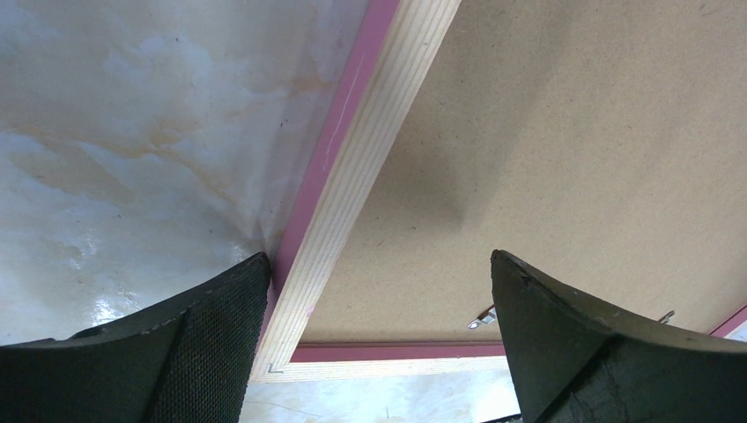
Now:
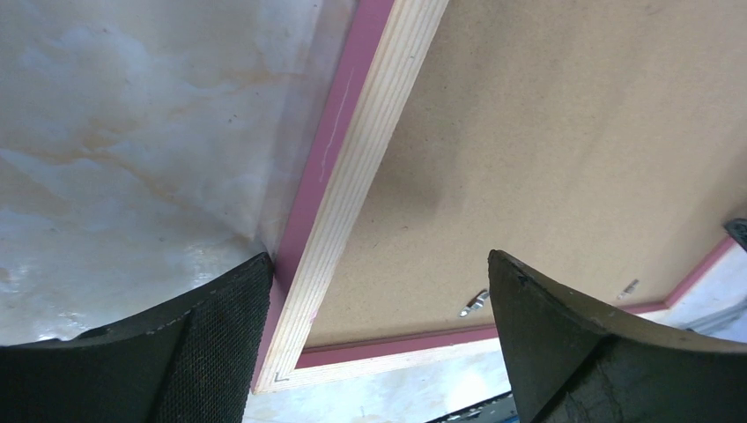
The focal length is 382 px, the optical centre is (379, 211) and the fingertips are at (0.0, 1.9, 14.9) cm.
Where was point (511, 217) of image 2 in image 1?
[530, 228]
